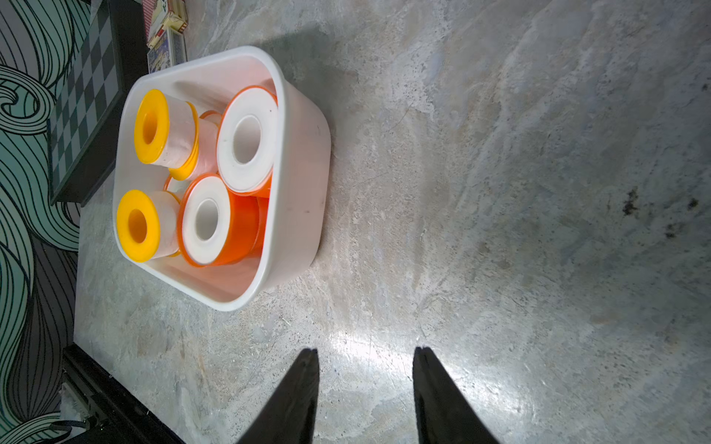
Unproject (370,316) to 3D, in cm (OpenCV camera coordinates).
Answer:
(0.8, 6.6, 18.1)

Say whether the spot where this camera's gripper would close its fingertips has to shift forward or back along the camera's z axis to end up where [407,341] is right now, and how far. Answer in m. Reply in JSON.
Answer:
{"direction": "forward", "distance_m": 0.072}

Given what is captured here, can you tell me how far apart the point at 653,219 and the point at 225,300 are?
0.779 feet

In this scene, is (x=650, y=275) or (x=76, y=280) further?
(x=76, y=280)

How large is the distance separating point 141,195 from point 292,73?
6.63 inches

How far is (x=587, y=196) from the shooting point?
0.408ft

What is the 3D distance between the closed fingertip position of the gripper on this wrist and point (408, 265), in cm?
8.3

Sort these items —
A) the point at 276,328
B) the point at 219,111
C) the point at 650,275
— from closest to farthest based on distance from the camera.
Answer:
the point at 650,275 → the point at 276,328 → the point at 219,111

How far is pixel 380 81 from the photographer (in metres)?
0.181

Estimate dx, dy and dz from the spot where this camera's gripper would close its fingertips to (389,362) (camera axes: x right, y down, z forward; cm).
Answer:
(2.0, 4.2, 7.8)

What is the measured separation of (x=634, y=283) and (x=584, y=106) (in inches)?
3.27

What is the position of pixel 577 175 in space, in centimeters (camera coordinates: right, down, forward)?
(11.0, -2.1, 12.6)

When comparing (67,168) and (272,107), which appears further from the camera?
(67,168)

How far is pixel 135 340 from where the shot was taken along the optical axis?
1.226ft

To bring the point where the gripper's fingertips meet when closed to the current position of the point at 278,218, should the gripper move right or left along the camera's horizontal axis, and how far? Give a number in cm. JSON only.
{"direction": "left", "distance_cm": 5.0}

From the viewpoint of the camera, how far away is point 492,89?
0.146 m

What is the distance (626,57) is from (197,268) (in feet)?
1.011

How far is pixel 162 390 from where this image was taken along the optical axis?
13.03 inches

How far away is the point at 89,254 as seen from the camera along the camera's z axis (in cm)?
47.1

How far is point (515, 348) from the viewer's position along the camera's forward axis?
5.41 inches

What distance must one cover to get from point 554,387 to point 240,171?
22.3cm

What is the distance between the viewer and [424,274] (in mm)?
163

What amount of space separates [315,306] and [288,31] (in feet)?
0.758

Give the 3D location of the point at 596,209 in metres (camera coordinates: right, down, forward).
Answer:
(0.116, -0.004, 0.122)

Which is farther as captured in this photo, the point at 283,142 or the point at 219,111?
the point at 219,111

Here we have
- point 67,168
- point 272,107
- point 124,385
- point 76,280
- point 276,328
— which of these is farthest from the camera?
point 76,280

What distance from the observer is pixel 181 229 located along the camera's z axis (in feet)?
0.714
